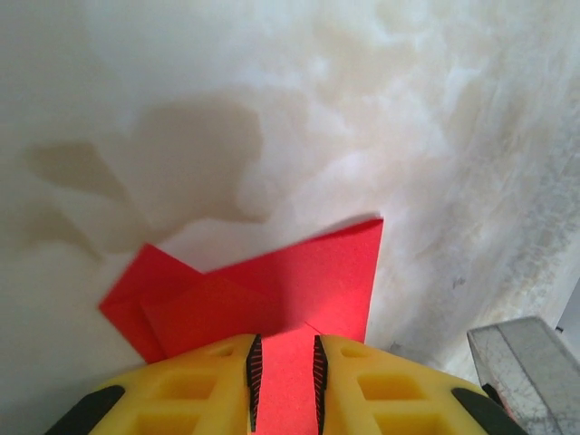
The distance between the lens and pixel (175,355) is 8 centimetres.
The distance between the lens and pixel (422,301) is 16 centimetres.
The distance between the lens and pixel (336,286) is 11 centimetres.
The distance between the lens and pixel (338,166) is 9 centimetres.
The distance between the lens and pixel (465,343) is 23 centimetres.
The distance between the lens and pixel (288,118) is 8 centimetres.
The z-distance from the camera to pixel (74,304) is 6 centimetres.
